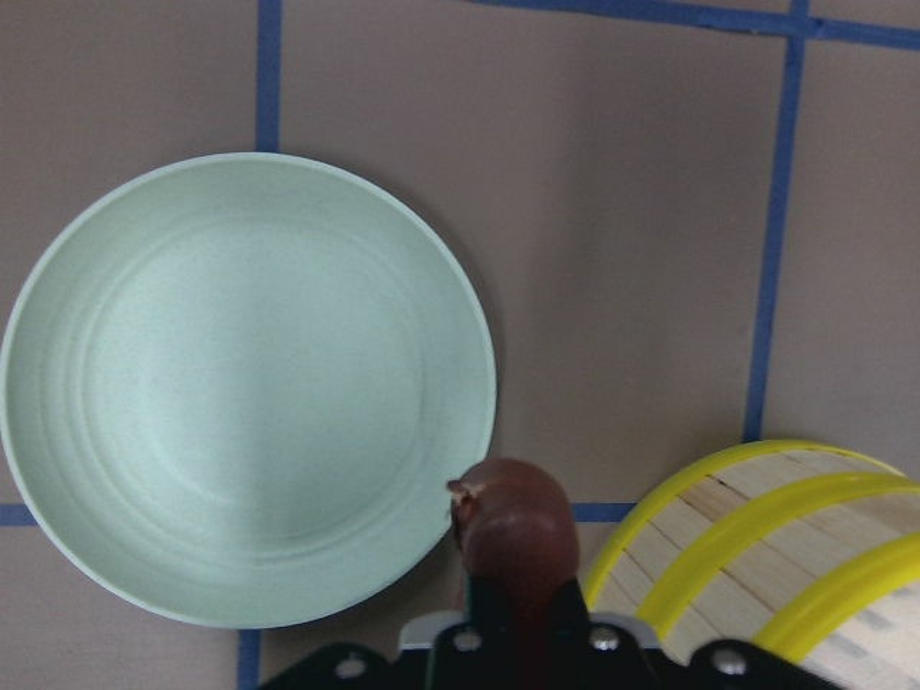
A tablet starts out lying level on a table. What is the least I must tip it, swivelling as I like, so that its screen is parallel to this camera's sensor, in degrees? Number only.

9

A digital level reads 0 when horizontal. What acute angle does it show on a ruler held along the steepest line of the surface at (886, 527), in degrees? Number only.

89

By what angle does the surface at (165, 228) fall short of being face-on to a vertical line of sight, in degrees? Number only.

34

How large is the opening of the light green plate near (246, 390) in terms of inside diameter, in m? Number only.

0.19

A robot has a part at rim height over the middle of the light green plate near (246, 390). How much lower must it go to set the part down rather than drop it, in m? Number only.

0.02

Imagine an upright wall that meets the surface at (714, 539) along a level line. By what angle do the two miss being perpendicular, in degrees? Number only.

89

